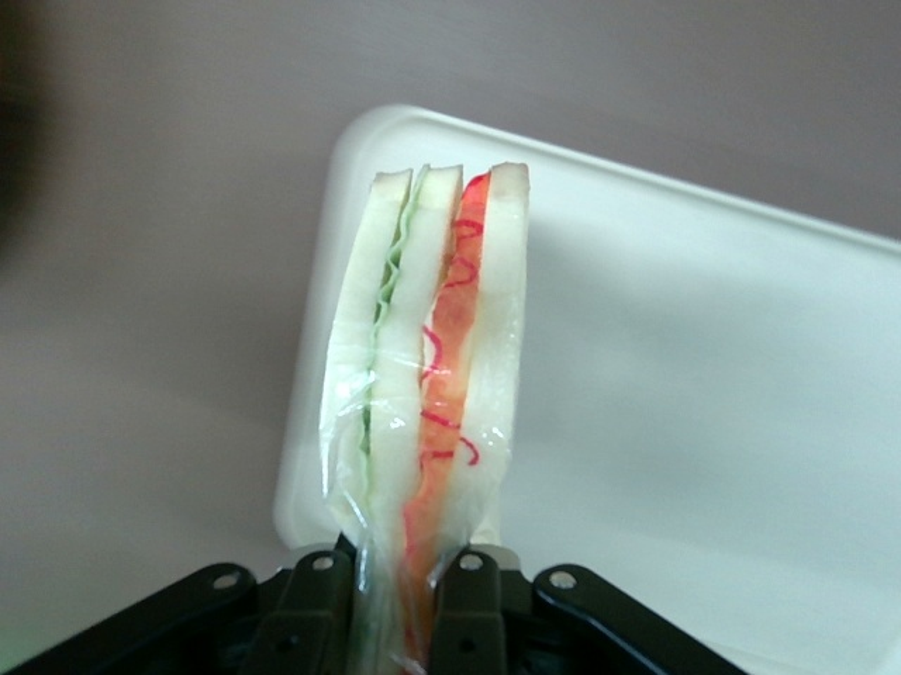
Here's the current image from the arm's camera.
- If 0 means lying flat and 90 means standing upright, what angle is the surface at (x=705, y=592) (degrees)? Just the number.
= 0
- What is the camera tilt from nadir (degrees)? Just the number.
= 20
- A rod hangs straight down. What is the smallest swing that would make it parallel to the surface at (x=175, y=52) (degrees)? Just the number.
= 90
